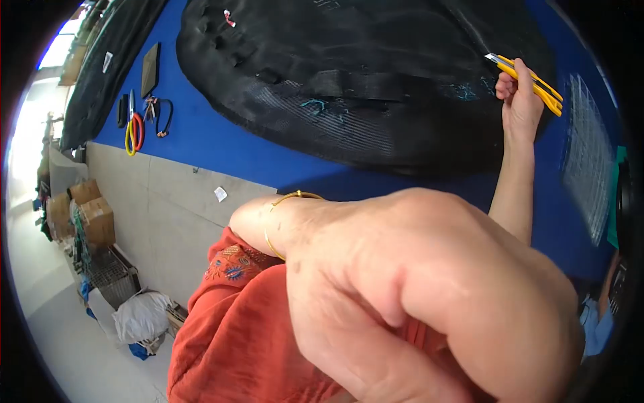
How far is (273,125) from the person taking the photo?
282 mm

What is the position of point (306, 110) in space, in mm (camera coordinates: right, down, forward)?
(-18, -141, 267)

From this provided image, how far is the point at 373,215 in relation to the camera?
6.6 centimetres

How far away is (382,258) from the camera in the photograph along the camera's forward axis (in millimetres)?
67

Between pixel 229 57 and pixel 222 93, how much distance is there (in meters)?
0.069

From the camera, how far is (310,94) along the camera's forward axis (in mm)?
256

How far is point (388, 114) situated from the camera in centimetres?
25.5

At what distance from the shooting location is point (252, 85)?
0.263 metres

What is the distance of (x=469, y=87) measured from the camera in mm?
209

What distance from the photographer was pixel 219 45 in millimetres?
245

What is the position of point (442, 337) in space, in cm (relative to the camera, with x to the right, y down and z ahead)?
(6.0, 6.2, 7.3)

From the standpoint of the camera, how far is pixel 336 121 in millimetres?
269

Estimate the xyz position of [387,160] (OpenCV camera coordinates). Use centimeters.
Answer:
(9.8, -7.1, 27.7)
